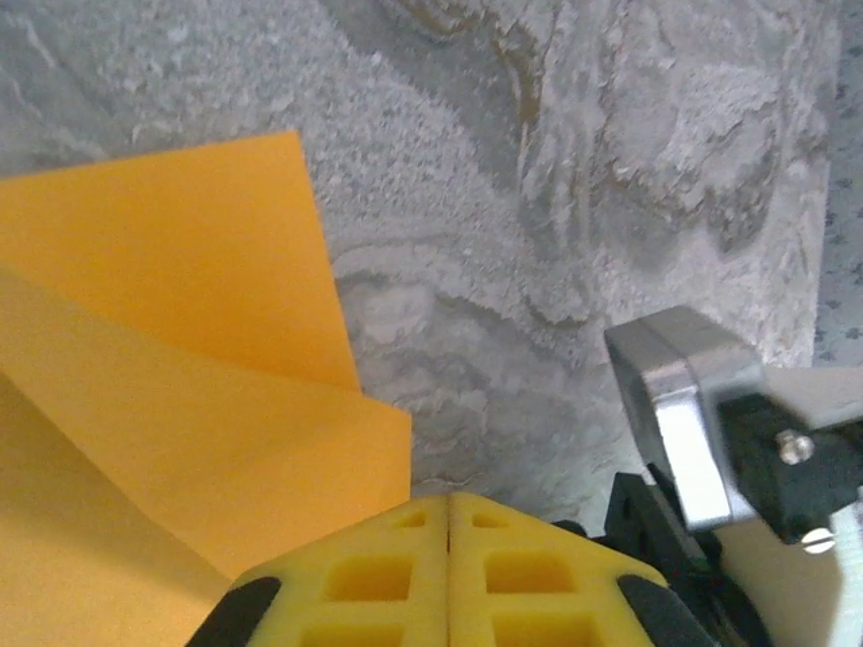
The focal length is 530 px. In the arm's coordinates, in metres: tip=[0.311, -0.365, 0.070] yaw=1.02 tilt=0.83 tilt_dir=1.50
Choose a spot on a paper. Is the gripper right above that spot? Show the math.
Paper: at (162, 337)
Going straight down, the gripper lands at: (309, 456)
Offset right in the image ≈ -0.031 m
Offset up in the image ≈ 0.031 m
Image right, in the arm's axes = (cos(yaw), sin(yaw)) = (cos(1.02), sin(1.02)) = (0.523, 0.852)
Image up, in the arm's axes = (-sin(yaw), cos(yaw)) = (-0.852, 0.523)
Move = offset right × image right + offset up × image up = -0.031 × (0.523, 0.852) + 0.031 × (-0.852, 0.523) = (-0.043, -0.010) m
Target = tip + move = (0.311, -0.365) + (-0.043, -0.010) = (0.268, -0.375) m
Distance to move = √((-0.043)² + (-0.010)²) = 0.044 m
Lined up (within 0.02 m)? 0.044 ≥ 0.02, so no
